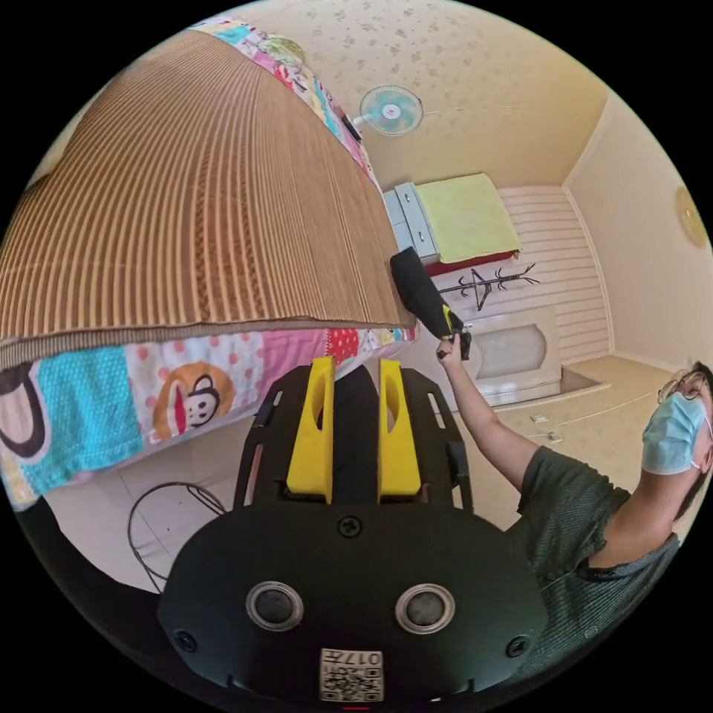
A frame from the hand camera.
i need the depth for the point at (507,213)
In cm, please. 158.2
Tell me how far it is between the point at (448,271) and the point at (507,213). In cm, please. 100.9
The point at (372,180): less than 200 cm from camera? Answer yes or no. Yes
